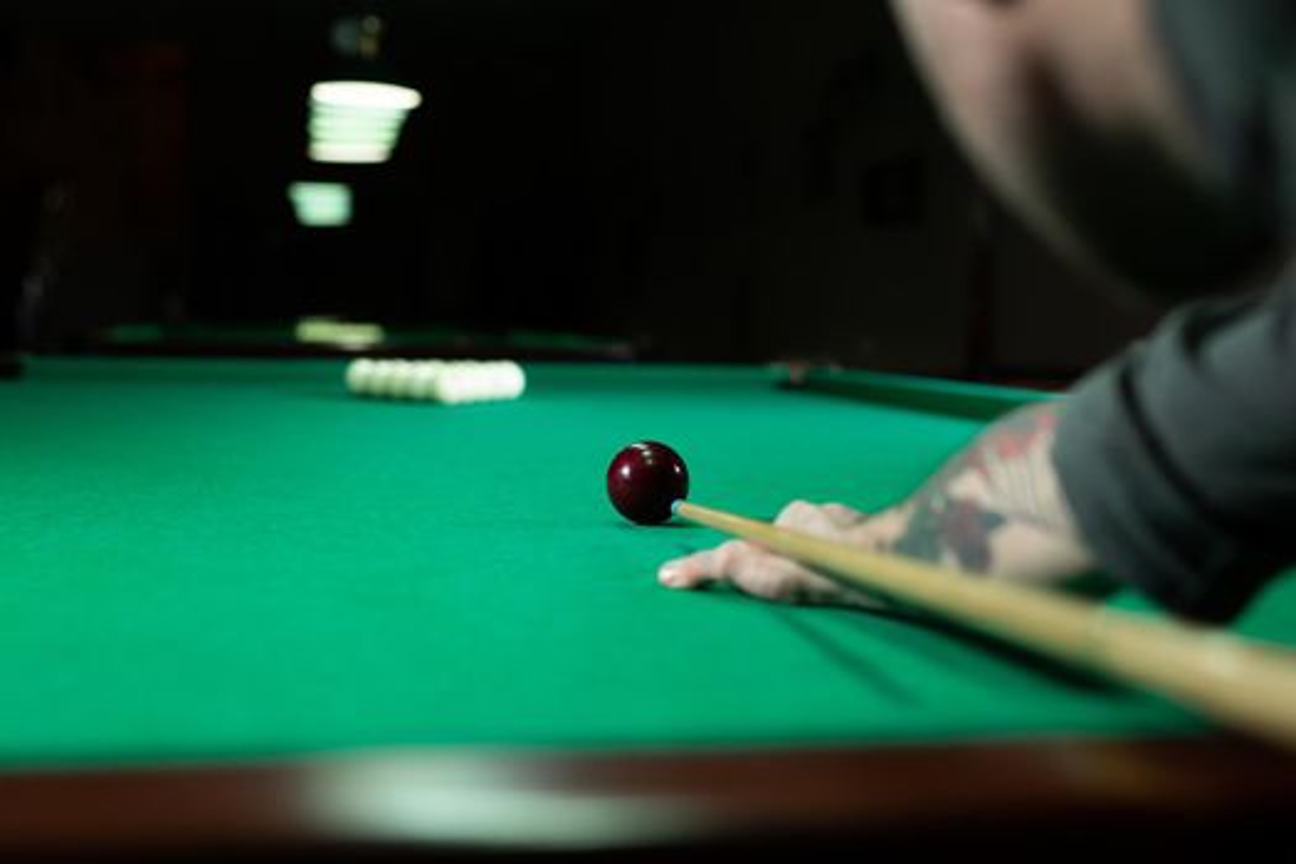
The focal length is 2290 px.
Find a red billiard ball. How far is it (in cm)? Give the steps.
Pixel: (648, 482)
Edges: (628, 517), (665, 445)
Apparent span = sqrt((665 - 628)^2 + (517 - 445)^2) = 81 px
Actual span ≈ 6.7 cm
Distance = focal length * actual span / apparent span = 2290 * 6.7 / 81 = 189.4 cm
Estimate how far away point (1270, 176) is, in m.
1.246
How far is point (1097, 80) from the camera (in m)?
1.298
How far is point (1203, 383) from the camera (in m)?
1.343
